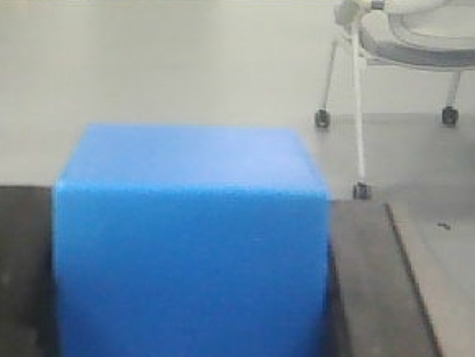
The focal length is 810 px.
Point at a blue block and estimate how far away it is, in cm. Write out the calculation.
Location: (190, 228)
Endpoints: (57, 281), (324, 287)
Apparent span = √((324 - 57)² + (287 - 281)²) = 267 px
Physical span ≈ 3.0 cm
Depth = focal length × physical span / apparent span = 810 × 3.0 / 267 = 9.1 cm
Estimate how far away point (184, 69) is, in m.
3.080
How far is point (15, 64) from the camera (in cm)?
313.2
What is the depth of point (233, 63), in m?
3.133
